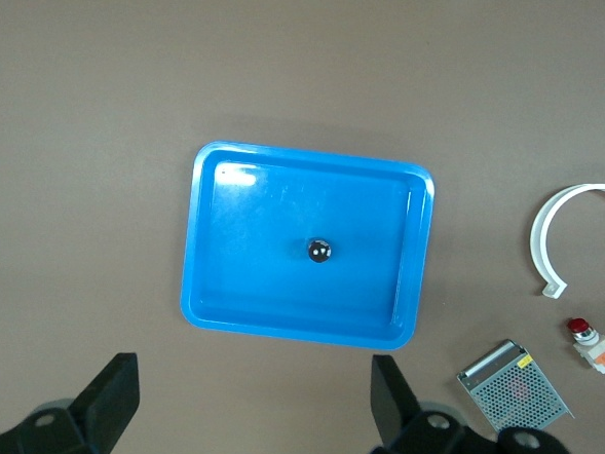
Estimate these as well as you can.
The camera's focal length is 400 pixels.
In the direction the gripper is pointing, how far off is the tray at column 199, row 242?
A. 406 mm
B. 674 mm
A
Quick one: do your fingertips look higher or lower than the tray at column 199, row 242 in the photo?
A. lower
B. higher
A
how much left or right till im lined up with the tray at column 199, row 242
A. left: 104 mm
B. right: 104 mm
A
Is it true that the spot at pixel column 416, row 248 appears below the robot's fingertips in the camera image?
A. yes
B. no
B
